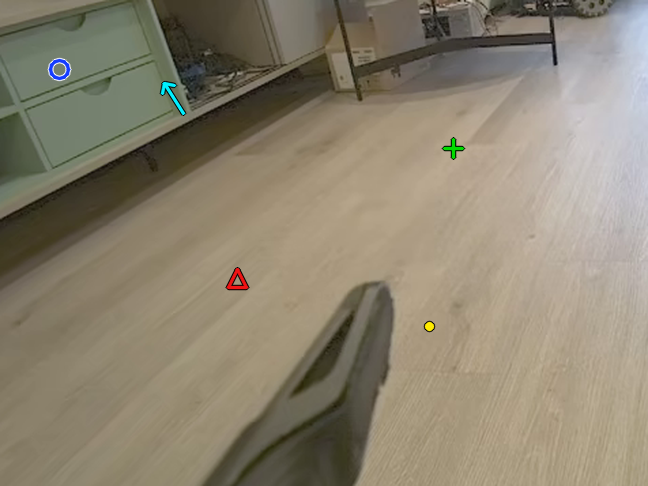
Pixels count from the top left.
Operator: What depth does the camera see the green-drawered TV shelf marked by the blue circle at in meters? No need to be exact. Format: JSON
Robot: {"result_m": 1.7}
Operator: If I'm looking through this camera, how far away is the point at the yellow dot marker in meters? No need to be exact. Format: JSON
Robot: {"result_m": 1.1}
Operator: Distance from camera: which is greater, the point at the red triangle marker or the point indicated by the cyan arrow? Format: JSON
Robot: {"result": "point indicated by the cyan arrow"}
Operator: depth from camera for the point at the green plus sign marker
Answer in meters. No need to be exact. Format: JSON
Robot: {"result_m": 1.8}
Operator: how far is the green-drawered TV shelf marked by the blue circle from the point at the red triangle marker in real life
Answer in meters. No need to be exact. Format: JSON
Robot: {"result_m": 0.7}
